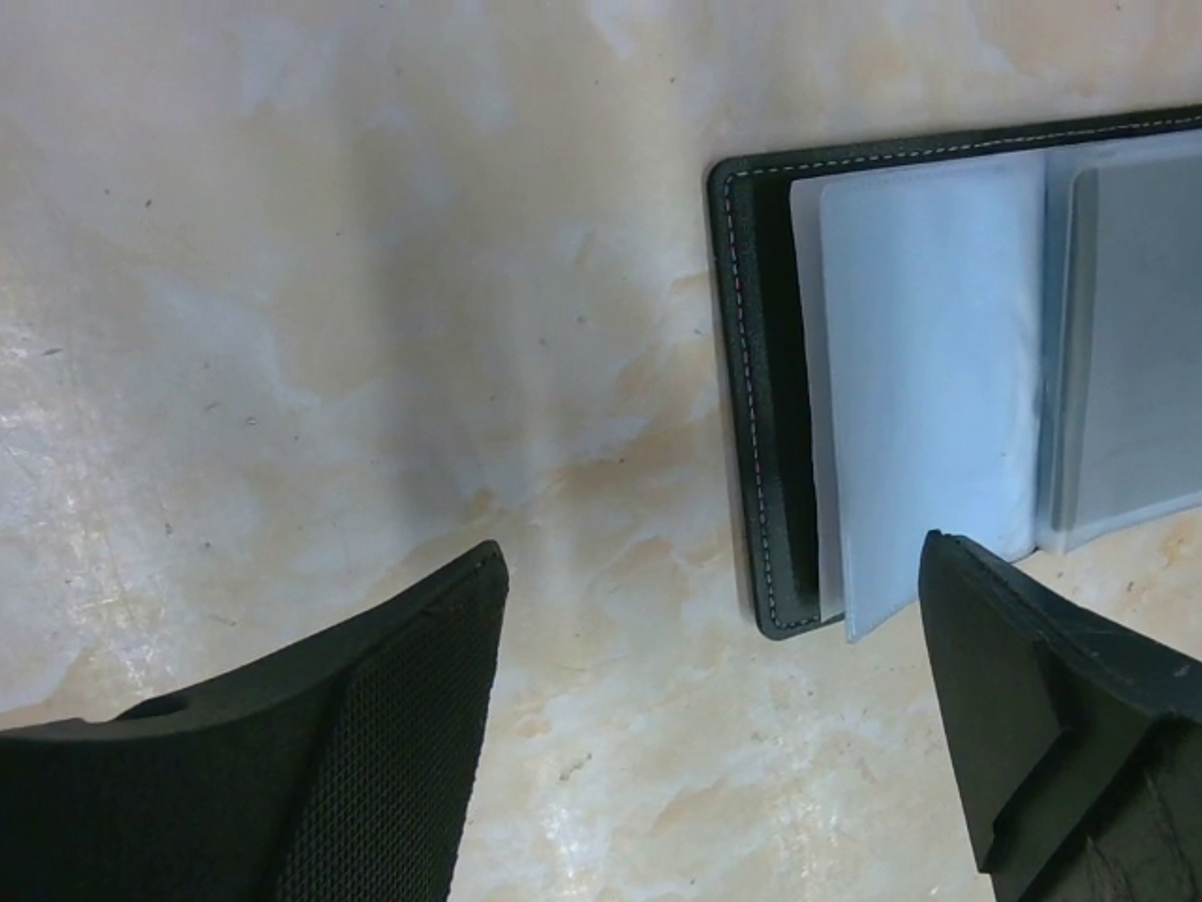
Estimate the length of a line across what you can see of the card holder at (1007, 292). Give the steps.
Actual size ≈ 9.9 cm
Edge pixels: (1009, 129), (1056, 549)
Apparent size = √((1056 − 1009)² + (549 − 129)²) = 423 px
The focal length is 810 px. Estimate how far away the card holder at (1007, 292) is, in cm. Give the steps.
Depth = focal length × actual size ÷ apparent size = 810 × 9.9 ÷ 423 = 19.0 cm
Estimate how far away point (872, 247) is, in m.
0.153
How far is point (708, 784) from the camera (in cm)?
20.0
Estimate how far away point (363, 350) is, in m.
0.142
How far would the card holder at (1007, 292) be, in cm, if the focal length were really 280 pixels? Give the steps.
Depth = focal length × actual size ÷ apparent size = 280 × 9.9 ÷ 423 = 6.6 cm
